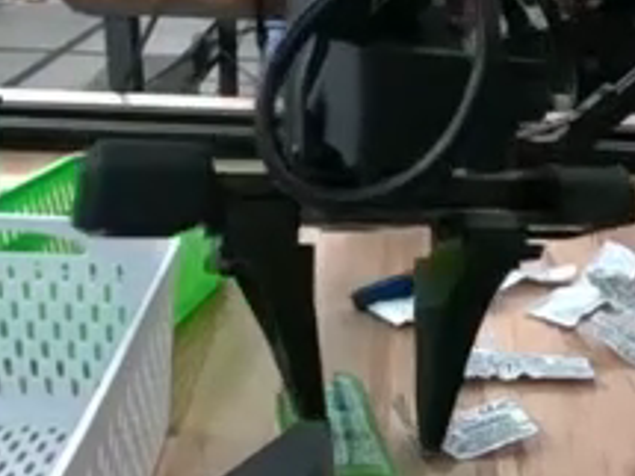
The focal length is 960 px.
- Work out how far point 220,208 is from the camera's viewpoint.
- Roughly 294 mm
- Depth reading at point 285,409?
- Roughly 400 mm
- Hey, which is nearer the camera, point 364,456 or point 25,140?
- Point 364,456
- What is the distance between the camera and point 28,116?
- Roughly 762 mm
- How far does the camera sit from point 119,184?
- Roughly 282 mm
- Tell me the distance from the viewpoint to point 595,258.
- Roughly 562 mm
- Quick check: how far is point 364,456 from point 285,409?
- Roughly 69 mm
